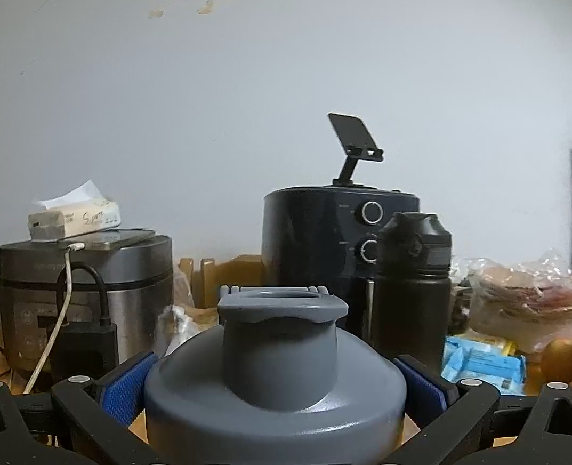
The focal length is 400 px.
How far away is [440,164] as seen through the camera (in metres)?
1.124

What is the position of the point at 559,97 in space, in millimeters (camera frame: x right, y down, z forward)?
(1095, -564, 1250)

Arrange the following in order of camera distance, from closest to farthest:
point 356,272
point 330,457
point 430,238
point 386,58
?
point 330,457 → point 430,238 → point 356,272 → point 386,58

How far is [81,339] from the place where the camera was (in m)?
0.335

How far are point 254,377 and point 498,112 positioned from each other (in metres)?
1.384

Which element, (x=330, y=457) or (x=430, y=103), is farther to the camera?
(x=430, y=103)

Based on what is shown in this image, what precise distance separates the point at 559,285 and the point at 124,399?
64.5 cm

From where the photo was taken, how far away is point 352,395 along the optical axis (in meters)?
0.097

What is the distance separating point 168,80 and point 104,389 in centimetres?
99.8

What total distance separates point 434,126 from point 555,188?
1.970ft

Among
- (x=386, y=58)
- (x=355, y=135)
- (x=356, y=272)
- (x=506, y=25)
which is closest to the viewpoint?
(x=356, y=272)

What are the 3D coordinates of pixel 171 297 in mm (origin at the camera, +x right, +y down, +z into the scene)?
(-185, 104, 618)

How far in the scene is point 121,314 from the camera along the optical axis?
45.7 centimetres

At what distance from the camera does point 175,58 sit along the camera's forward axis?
0.956 m

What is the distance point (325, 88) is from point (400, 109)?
0.232 metres

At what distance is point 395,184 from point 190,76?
0.632 m

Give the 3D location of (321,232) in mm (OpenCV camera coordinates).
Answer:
(53, -1, 586)

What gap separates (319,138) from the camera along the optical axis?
1042 millimetres

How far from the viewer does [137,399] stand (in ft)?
0.358

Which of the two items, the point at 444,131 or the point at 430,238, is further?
the point at 444,131

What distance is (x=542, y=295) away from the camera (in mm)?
535

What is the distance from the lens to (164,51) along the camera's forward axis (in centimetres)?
94.9

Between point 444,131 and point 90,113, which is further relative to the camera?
point 444,131
